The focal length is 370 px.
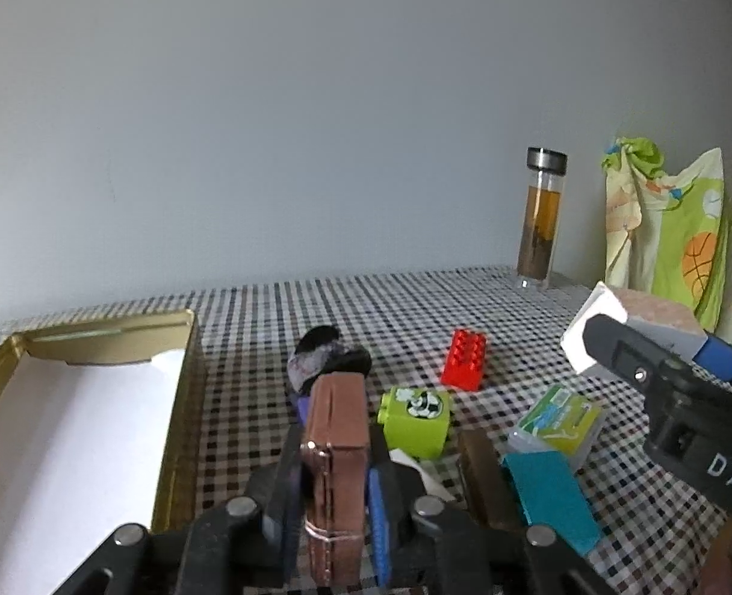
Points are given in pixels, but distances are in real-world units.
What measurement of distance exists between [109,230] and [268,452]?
0.363 meters

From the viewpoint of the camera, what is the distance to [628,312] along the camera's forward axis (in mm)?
130

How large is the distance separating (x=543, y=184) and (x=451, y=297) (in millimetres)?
223

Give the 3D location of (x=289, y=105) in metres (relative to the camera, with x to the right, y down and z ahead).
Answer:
(-0.086, -0.235, 0.396)

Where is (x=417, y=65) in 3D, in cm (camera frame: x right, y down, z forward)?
(7.3, -30.6, 41.3)

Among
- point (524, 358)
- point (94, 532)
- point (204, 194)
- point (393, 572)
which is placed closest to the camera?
point (393, 572)

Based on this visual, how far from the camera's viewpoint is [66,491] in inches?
5.37

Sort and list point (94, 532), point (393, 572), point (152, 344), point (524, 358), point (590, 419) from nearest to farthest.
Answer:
point (393, 572)
point (94, 532)
point (590, 419)
point (152, 344)
point (524, 358)

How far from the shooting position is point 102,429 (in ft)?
0.619

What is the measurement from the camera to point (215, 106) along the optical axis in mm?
371

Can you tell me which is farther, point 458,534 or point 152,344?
point 152,344

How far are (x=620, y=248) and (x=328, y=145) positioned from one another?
1.790 ft

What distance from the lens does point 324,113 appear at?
40.8cm

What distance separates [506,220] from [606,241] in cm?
24.1

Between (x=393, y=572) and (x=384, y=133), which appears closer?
(x=393, y=572)

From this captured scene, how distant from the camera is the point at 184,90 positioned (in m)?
0.350

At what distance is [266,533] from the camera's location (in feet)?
0.216

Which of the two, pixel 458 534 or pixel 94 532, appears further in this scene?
pixel 94 532

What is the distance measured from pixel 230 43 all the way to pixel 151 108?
0.122 m

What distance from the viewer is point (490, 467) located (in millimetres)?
173

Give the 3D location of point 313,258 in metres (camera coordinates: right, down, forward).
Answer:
(-0.068, -0.052, 0.481)

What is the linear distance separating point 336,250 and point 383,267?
73 mm

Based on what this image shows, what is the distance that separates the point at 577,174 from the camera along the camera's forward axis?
0.574m
